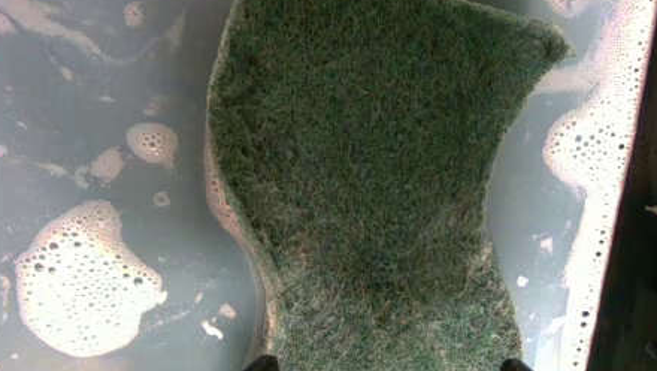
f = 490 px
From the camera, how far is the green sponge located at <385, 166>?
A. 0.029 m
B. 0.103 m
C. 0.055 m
B. 0.103 m
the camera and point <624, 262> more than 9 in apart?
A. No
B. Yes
A. No
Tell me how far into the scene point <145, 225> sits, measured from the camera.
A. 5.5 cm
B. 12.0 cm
B. 12.0 cm
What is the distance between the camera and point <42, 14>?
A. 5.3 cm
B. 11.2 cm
B. 11.2 cm
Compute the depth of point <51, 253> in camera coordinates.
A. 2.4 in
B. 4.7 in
B. 4.7 in
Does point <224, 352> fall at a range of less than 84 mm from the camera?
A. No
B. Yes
A. No
